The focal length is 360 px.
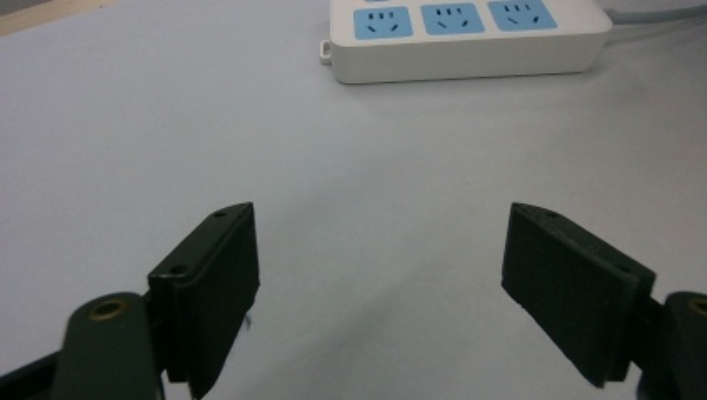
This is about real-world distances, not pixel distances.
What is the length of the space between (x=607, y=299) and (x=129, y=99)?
269 mm

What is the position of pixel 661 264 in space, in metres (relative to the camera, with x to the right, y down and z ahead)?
(0.132, 0.027, 0.154)

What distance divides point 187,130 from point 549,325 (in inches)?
8.18

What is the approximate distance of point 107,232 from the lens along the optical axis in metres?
0.176

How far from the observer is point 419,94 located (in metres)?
0.223

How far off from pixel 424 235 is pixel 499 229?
3.5 cm

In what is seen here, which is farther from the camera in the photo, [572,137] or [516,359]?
[572,137]

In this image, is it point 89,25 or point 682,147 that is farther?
point 89,25

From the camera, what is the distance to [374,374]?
13.4 cm

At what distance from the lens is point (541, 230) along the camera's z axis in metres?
0.081

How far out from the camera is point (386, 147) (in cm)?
19.9

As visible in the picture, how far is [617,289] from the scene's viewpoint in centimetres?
6.4

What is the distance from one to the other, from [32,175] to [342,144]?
0.566 feet

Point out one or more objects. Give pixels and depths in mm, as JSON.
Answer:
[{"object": "strip", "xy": [466, 32], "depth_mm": 208}]

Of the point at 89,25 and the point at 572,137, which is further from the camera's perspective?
the point at 89,25

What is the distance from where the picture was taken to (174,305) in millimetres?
63

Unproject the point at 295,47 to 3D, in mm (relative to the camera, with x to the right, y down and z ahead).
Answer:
(-41, -110, 259)

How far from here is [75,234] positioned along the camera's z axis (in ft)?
0.577
